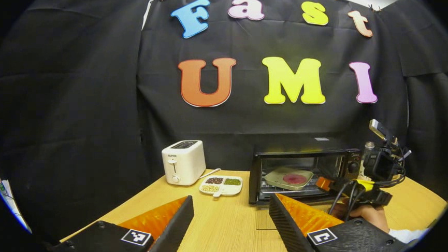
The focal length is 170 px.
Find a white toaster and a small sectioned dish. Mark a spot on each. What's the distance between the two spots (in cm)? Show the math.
White toaster: at (183, 155), depth ≈ 56.6 cm
Small sectioned dish: at (217, 185), depth ≈ 56.3 cm
Difference across the image ≈ 17.4 cm
Depth difference = 56.6 − 56.3 = 0.3 cm
Distance = √(difference across the image² + depth difference²) = √(17.4² + 0.3²) = 17.4 cm
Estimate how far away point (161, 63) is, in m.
0.797
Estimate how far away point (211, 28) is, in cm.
79.4
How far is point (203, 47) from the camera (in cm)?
81.4
